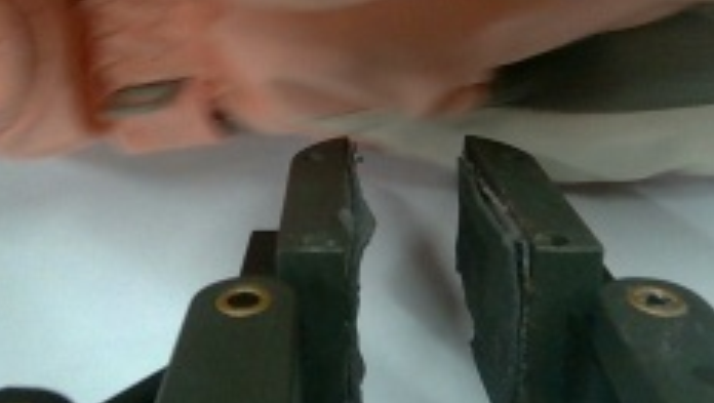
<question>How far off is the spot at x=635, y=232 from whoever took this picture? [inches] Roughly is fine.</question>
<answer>5 inches.</answer>
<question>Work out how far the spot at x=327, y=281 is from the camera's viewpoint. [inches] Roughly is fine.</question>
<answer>3 inches.</answer>
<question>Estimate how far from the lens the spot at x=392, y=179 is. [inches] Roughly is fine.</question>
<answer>5 inches.</answer>
